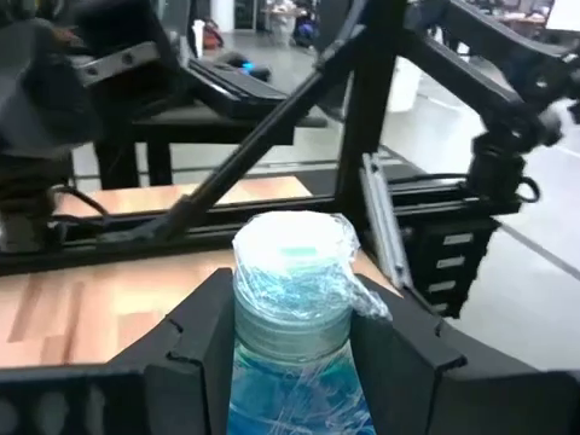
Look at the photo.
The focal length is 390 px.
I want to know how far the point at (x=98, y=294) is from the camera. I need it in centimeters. Maybe 35.6cm.
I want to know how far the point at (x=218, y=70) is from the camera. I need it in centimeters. Maybe 84.8cm.
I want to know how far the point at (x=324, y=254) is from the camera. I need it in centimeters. Maybe 10.3cm.
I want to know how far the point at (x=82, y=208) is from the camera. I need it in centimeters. Maybe 46.7cm.
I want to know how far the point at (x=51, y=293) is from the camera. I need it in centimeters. Maybe 34.9cm.
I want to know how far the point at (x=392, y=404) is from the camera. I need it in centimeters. Maybe 7.7cm.
